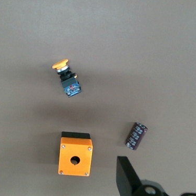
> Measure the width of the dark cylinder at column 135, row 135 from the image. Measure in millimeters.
33
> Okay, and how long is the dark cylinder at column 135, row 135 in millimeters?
67
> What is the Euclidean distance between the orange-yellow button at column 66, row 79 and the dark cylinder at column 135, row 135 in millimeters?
214
